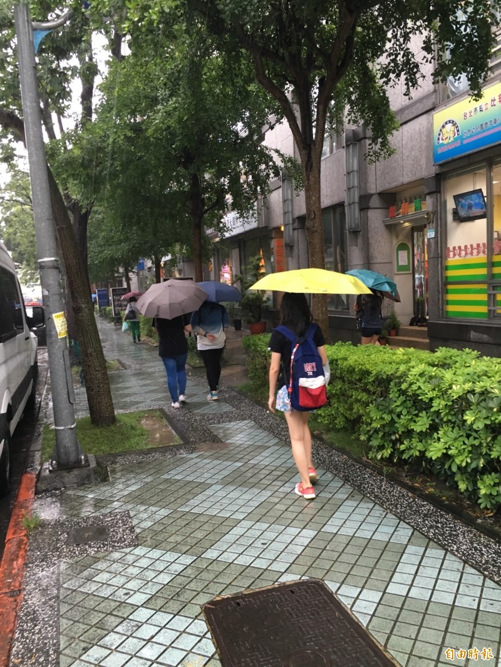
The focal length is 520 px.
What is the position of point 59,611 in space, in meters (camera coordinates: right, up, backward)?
(-1.15, -1.68, -3.11)

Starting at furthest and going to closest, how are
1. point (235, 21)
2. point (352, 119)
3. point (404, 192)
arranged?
point (404, 192)
point (352, 119)
point (235, 21)

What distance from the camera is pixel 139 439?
6469 mm

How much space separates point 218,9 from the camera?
5.83 m

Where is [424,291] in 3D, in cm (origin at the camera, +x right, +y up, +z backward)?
(392, 95, -1160)

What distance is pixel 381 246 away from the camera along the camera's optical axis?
38.7 ft

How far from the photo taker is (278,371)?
436cm

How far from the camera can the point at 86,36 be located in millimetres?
6176

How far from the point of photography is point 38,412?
911 centimetres

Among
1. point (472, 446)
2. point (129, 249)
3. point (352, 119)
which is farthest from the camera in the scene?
point (129, 249)

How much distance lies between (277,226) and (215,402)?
9.73 m

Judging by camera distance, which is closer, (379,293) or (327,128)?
(379,293)

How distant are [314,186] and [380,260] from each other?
5.51 meters

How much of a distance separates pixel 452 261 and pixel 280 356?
6595 millimetres

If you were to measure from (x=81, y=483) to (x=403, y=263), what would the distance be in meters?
9.21

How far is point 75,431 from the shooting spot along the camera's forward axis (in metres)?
5.21

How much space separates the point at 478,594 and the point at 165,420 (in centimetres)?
507

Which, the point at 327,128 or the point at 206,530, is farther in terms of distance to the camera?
the point at 327,128

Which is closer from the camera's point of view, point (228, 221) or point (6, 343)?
point (6, 343)

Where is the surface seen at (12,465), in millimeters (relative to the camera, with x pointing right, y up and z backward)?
(-2704, -1496, -5852)

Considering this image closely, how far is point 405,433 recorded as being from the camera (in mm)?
4684

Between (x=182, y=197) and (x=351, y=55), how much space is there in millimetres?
6707

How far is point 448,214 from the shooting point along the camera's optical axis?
966 centimetres
